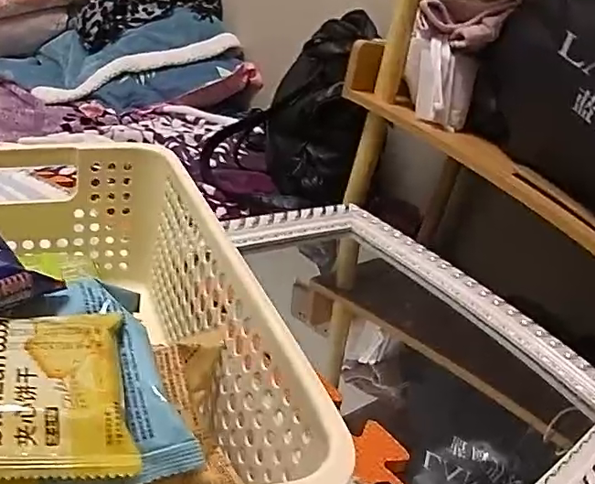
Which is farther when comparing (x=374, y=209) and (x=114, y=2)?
(x=114, y=2)

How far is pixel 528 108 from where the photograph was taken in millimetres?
562

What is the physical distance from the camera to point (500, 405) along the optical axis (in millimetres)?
405

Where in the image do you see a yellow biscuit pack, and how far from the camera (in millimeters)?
(53, 406), 160 millimeters

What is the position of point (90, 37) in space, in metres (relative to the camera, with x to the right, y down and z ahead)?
(-0.433, -0.478, 1.158)

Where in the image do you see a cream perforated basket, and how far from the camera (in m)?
(248,313), 0.234 m

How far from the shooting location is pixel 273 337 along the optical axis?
0.211 metres

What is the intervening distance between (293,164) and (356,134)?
10.7 cm

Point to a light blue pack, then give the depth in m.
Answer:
(157,403), 0.192 m

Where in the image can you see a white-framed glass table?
(477, 319)

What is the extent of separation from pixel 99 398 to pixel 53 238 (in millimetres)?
224

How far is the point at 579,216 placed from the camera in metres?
0.517

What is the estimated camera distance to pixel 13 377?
16.4 centimetres

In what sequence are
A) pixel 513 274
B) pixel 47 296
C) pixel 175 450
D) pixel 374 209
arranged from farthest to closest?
1. pixel 374 209
2. pixel 513 274
3. pixel 47 296
4. pixel 175 450

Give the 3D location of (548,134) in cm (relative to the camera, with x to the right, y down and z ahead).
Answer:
(26.9, -11.7, 54.3)

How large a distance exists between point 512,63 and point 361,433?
0.444m

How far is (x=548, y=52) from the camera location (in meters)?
0.514

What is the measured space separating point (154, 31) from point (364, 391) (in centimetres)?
106.6

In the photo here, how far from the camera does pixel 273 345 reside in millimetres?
211

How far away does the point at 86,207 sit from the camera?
362 mm

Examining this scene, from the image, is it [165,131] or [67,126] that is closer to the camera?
[67,126]
